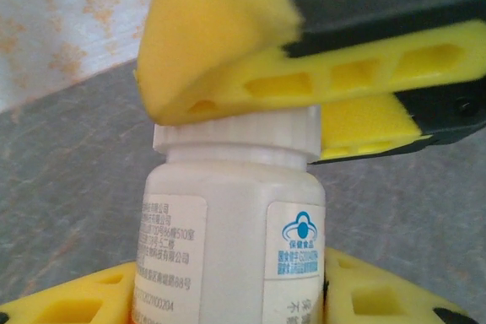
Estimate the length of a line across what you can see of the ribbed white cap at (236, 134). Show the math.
Physical size ~ 3.8 cm
Opposite edges: (154, 134), (320, 134)
Size in the image = 320 - 154 = 166 px
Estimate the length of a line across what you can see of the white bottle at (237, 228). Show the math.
Physical size ~ 4.0 cm
Opposite edges: (141, 228), (323, 228)
Size in the image = 323 - 141 = 182 px
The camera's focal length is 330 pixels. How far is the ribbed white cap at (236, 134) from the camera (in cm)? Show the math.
Depth = focal length * physical size / size in the image = 330 * 3.8 / 166 = 7.6 cm
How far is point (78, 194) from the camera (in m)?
0.362
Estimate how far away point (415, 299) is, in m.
0.063
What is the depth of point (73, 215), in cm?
34.2
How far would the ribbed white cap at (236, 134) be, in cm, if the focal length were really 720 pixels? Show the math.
Depth = focal length * physical size / size in the image = 720 * 3.8 / 166 = 16.5 cm
